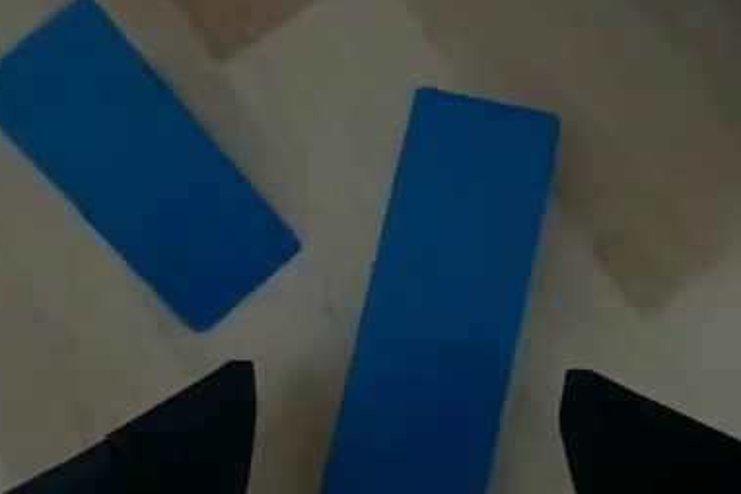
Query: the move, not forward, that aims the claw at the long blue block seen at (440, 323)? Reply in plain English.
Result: Move the gripper 6 millimetres right and 8 millimetres up.
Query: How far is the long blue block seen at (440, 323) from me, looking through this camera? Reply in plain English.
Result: Somewhere near 117 millimetres.
